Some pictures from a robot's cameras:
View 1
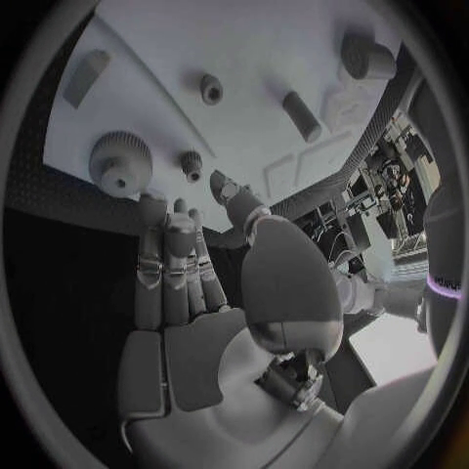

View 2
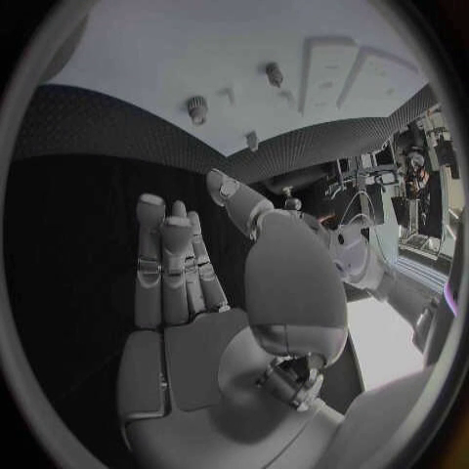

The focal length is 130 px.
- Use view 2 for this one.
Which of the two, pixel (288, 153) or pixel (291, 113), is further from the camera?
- Pixel (288, 153).
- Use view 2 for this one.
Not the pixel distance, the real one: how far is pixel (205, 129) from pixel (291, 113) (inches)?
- 5.3 inches.
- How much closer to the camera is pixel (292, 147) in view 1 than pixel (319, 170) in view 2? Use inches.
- 33.9 inches.
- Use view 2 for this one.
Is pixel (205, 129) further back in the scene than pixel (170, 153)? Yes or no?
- No.
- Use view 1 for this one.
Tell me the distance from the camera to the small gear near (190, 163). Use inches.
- 4.5 inches.
